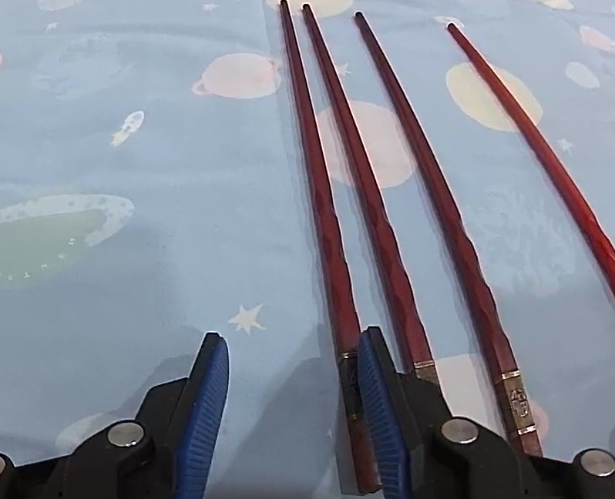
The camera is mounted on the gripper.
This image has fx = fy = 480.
> What distance separates the chopsticks at (366, 199) from the camera? Answer in a sentence.
The camera is separated from the chopsticks at (366, 199) by 16.6 centimetres.
> Identify whichever of the tablecloth at (136, 152) and the spot at pixel (318, 333) lies farther from the camera. Answer in a sentence.
In terms of distance to the camera, between the tablecloth at (136, 152) and the spot at pixel (318, 333) the larger belongs to the tablecloth at (136, 152).
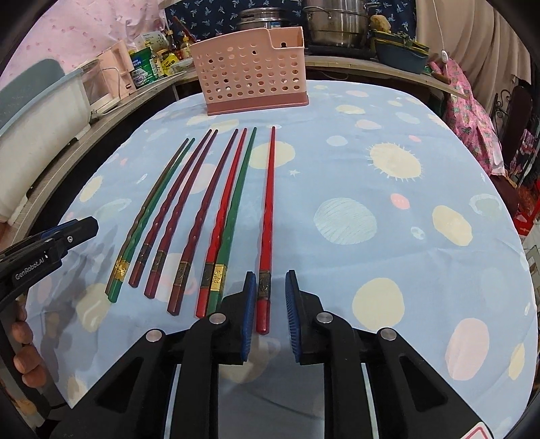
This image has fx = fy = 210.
> What distance separates the holder at (251, 69) from the camera? Answer in a sentence.
The camera is separated from the holder at (251, 69) by 25.9 centimetres.
> Identify whichever of the spot at pixel (382, 112) and the spot at pixel (184, 285) lies farther from the camera. Answer in a sentence.
In terms of distance to the camera, between the spot at pixel (382, 112) and the spot at pixel (184, 285) the larger belongs to the spot at pixel (382, 112).
